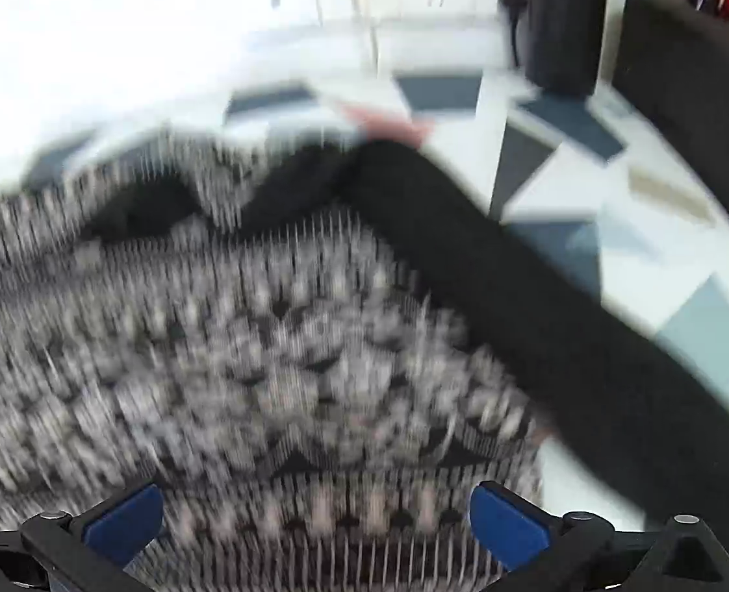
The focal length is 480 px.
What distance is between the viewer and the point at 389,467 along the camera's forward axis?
211 mm

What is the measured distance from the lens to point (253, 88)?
20.72 inches

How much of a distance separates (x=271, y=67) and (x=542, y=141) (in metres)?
0.310

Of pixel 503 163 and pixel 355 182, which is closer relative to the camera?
pixel 355 182

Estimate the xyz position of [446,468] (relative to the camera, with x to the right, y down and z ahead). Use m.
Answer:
(0.038, 0.078, 0.209)

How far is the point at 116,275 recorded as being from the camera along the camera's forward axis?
0.317 m

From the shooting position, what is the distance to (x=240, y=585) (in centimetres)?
17.6

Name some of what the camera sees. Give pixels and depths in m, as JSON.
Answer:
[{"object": "patterned sweater", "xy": [186, 359], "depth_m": 0.262}, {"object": "black bottle", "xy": [566, 2], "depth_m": 0.393}]

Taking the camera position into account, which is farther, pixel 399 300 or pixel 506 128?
pixel 506 128

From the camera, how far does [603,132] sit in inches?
16.81

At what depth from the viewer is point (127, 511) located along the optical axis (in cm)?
9.5

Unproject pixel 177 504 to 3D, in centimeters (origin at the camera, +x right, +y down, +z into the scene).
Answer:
(-8.8, 9.8, 20.3)

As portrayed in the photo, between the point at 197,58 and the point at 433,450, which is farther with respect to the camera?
the point at 197,58

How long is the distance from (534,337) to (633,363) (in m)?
0.060

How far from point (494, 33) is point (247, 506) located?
0.549 metres

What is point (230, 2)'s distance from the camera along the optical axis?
44.9cm

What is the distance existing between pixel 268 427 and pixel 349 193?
0.168 metres

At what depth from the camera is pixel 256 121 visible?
0.465m
